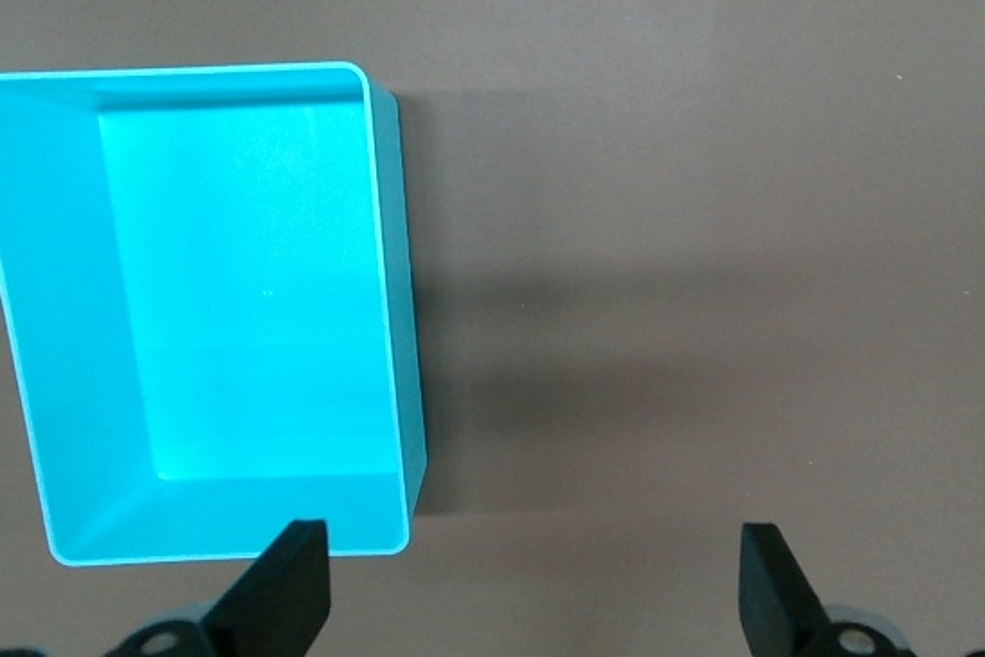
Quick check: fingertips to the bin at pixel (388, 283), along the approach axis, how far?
The bin at pixel (388, 283) is 28.0 cm ahead.

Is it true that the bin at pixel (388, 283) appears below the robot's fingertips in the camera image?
No.

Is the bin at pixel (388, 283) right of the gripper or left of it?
Looks like left.

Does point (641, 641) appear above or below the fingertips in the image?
Point (641, 641) appears below the fingertips in the image.

